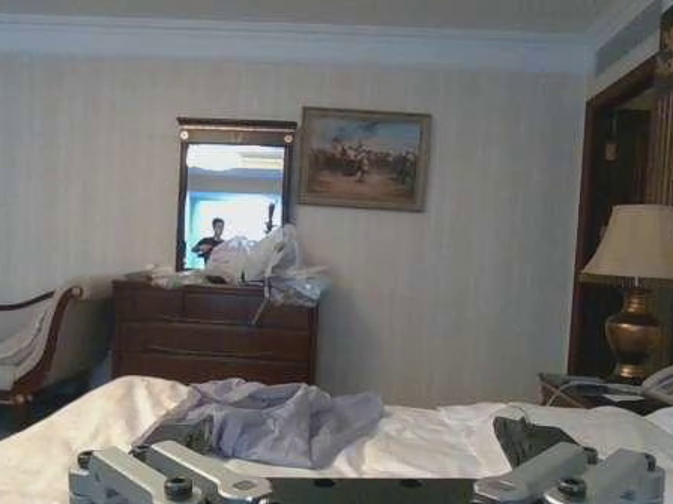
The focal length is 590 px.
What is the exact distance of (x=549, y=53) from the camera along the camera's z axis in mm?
3707

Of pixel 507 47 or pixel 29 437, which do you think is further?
pixel 507 47

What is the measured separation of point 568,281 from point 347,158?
1561 mm

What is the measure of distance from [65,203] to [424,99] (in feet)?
7.741

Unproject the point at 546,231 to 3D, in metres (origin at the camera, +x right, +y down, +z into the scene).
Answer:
(1.291, -0.120, 3.678)

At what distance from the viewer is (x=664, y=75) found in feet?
8.917

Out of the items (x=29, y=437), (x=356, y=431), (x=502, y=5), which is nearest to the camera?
(x=29, y=437)

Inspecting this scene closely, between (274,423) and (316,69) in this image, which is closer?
(274,423)

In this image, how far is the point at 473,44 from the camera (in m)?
3.728

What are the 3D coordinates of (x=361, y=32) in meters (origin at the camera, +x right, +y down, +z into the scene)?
(0.151, -1.349, 3.730)

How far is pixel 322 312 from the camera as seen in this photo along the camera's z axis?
3714 mm

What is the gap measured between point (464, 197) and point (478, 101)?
1.954 ft

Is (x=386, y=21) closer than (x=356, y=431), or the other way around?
(x=356, y=431)

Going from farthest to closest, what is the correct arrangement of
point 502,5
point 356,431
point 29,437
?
point 502,5, point 356,431, point 29,437

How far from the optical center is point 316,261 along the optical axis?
3726mm

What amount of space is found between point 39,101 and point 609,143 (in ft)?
11.546

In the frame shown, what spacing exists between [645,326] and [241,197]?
236.3 centimetres

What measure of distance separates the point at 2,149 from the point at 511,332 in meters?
3.441

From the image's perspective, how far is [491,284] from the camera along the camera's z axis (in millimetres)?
3686

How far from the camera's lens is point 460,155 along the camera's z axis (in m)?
3.716

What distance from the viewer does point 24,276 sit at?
3.745m

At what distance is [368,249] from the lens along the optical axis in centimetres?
372.1

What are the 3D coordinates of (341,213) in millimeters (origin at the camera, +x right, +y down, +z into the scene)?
(32, -233, 3731)
